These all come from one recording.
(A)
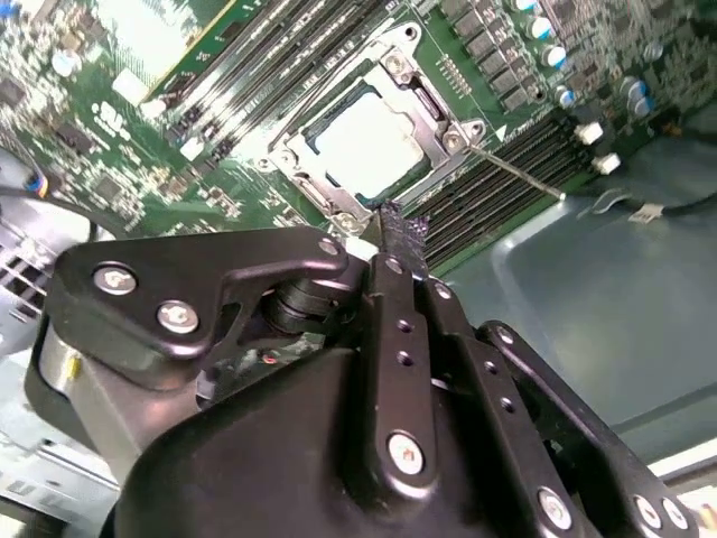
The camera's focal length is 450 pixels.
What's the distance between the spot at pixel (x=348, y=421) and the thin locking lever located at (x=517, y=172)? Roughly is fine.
20 centimeters.
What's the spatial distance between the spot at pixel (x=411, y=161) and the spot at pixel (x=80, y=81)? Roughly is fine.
16 centimeters.
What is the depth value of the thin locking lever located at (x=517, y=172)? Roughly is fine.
23 centimeters.
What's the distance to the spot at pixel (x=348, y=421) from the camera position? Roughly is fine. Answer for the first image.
7 centimeters.
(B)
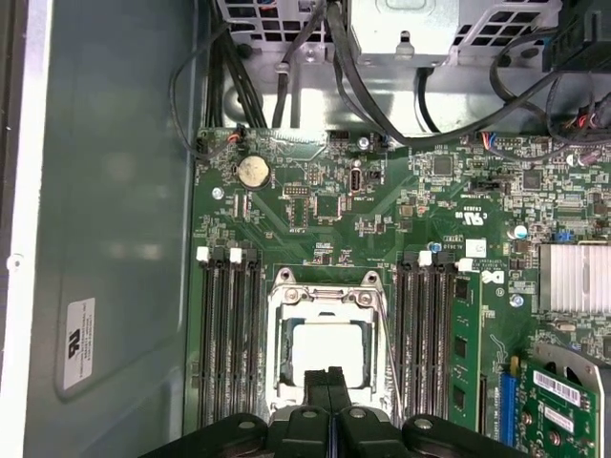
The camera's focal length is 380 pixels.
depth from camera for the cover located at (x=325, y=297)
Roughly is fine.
24 centimeters.
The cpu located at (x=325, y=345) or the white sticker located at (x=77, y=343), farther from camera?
The cpu.
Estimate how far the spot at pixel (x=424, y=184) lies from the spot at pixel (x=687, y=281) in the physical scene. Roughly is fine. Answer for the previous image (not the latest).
12 centimeters.
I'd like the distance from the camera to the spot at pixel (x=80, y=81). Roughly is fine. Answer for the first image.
21 centimeters.
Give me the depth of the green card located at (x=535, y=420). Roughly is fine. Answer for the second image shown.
21 centimeters.
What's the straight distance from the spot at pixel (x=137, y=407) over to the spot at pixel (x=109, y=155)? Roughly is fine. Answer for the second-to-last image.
20 centimeters.
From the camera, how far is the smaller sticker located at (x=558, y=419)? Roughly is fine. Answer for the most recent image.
19 centimeters.
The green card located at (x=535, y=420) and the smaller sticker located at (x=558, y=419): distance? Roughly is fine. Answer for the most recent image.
2 centimeters.
